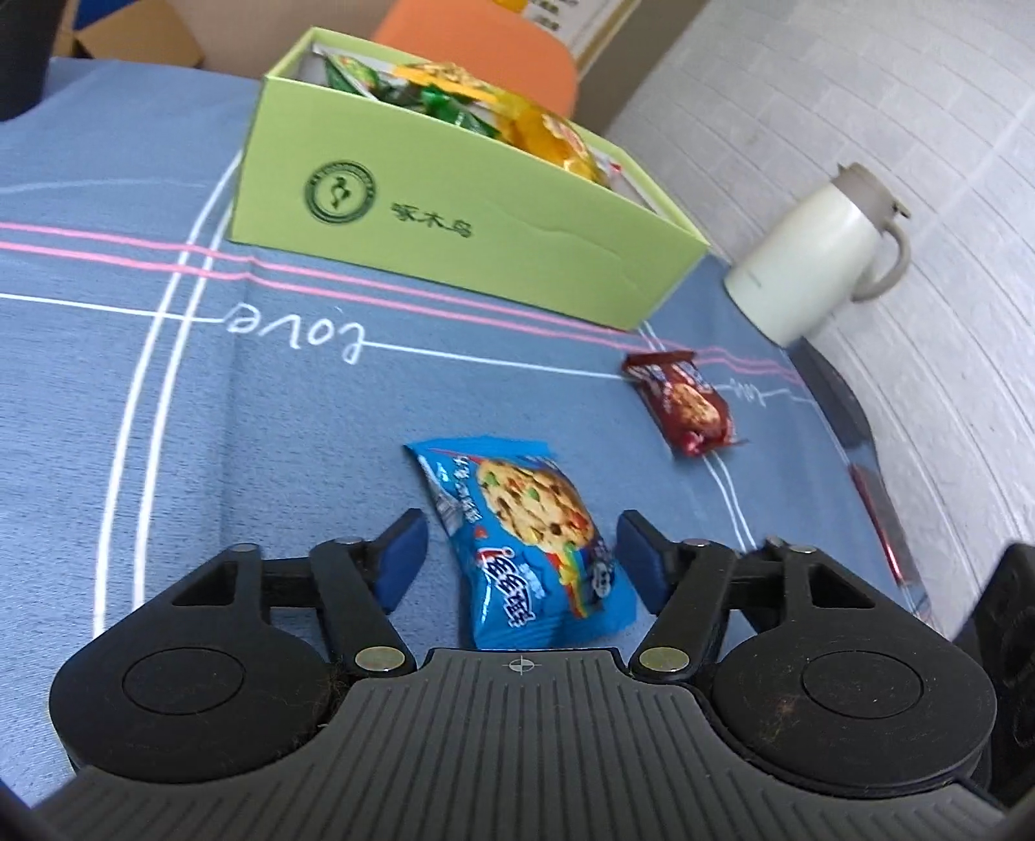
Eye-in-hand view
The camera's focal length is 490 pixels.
**Question:** How long is the red packet at (687,403) please?
**Answer:** 0.08 metres.

**Question:** Distance from camera: which is greater, the blue cookie packet at (526,541) or the green box?
**Answer:** The green box.

**Question:** Of the red packet at (687,403) and the blue-clothed desk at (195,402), which lies nearer to the camera?
**Answer:** The blue-clothed desk.

